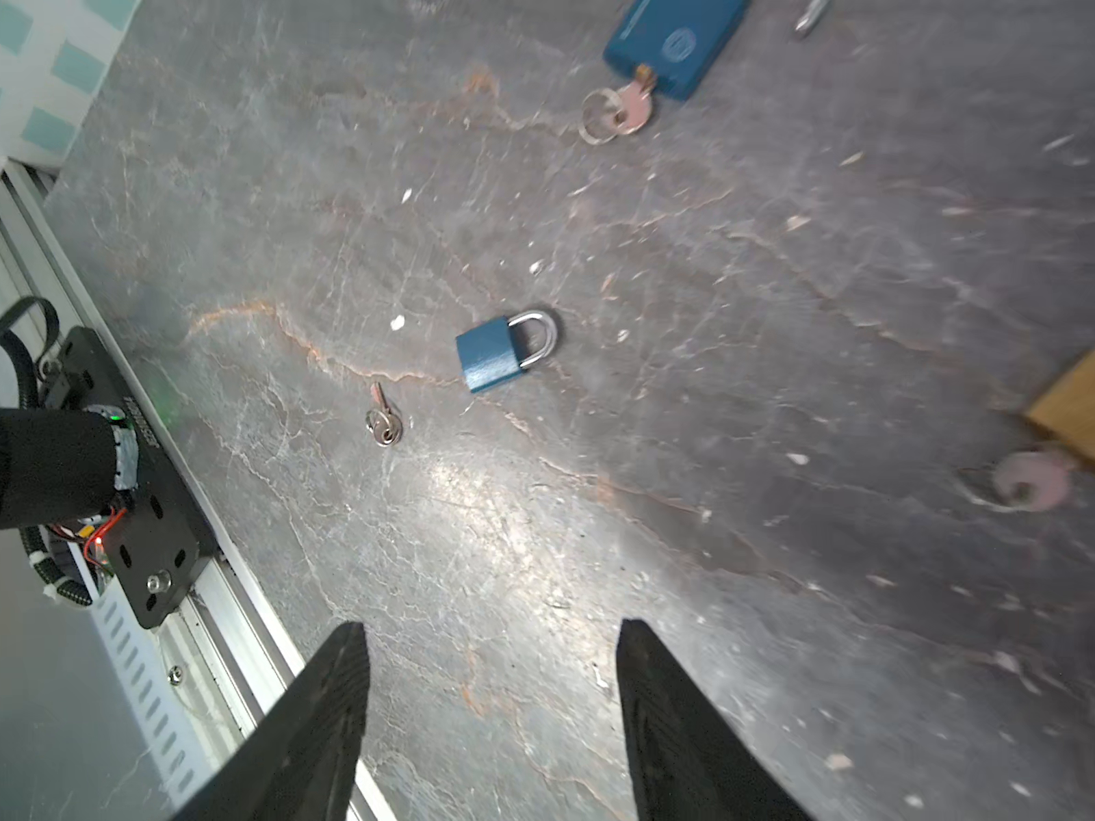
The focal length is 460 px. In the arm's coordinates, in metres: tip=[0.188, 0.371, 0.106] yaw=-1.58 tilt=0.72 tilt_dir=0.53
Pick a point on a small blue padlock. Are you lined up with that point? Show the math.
Small blue padlock: at (498, 351)
Where the gripper would land if it went straight down: (587, 561)
Gap right in the picture ≈ -0.032 m
Gap up in the picture ≈ 0.079 m
Picture right, in the arm's axes = (cos(yaw), sin(yaw)) = (cos(-1.58), sin(-1.58)) = (-0.009, -1.000)
Picture up, in the arm's axes = (-sin(yaw), cos(yaw)) = (1.000, -0.009)
Move = gap right × picture right + gap up × picture up = -0.032 × (-0.009, -1.000) + 0.079 × (1.000, -0.009) = (0.079, 0.031) m
Goal = tip + move = (0.188, 0.371) + (0.079, 0.031) = (0.267, 0.402) m
Length of the move = √(0.079² + 0.031²) = 0.085 m
Lined up (within 0.02 m)? 0.085 ≥ 0.02, so no
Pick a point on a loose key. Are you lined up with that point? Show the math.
Loose key: at (383, 421)
Where the gripper would land if it went straight down: (587, 561)
Gap right in the picture ≈ -0.097 m
Gap up in the picture ≈ 0.054 m
Picture right, in the arm's axes = (cos(yaw), sin(yaw)) = (cos(-1.58), sin(-1.58)) = (-0.009, -1.000)
Picture up, in the arm's axes = (-sin(yaw), cos(yaw)) = (1.000, -0.009)
Move = gap right × picture right + gap up × picture up = -0.097 × (-0.009, -1.000) + 0.054 × (1.000, -0.009) = (0.055, 0.097) m
Goal = tip + move = (0.188, 0.371) + (0.055, 0.097) = (0.243, 0.468) m
Length of the move = √(0.055² + 0.097²) = 0.112 m
Lined up (within 0.02 m)? 0.112 ≥ 0.02, so no
